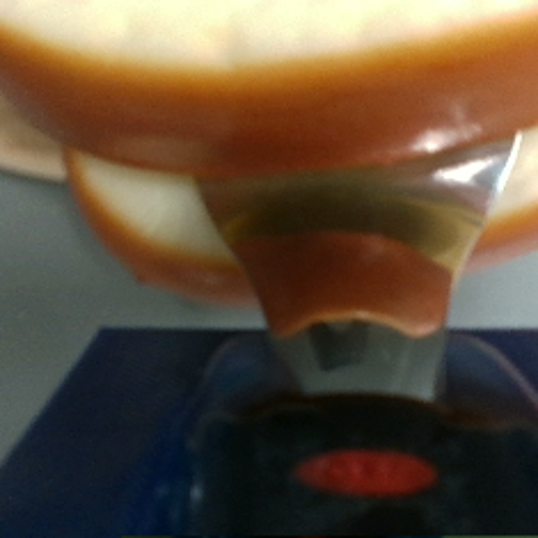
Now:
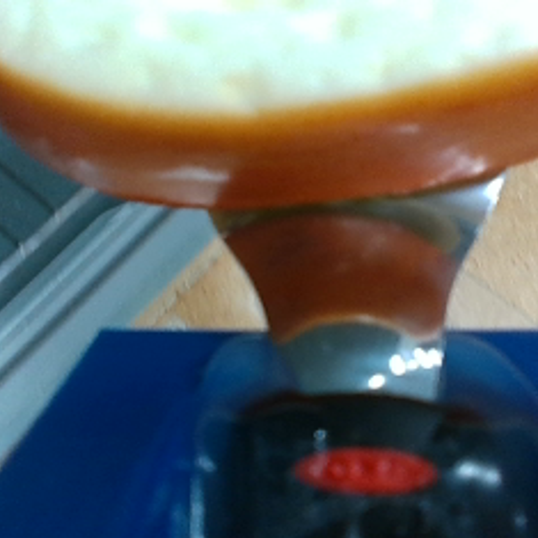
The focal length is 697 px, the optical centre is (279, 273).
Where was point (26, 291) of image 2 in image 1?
out of view
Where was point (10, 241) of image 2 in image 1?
out of view
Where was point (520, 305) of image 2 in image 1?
out of view
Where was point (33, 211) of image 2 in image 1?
out of view
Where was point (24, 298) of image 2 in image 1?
out of view
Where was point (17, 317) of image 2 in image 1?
out of view
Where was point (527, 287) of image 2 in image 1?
out of view
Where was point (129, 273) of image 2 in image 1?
out of view
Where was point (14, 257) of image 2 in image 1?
out of view
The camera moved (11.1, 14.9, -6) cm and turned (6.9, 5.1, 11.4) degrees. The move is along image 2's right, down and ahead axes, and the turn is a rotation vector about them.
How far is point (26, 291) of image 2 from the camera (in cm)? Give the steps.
Match in image 1: out of view, so can't triangulate
Depth by eye ≈ 29.3 cm
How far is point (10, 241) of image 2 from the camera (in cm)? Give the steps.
Match in image 1: out of view, so can't triangulate
Depth by eye ≈ 26.4 cm
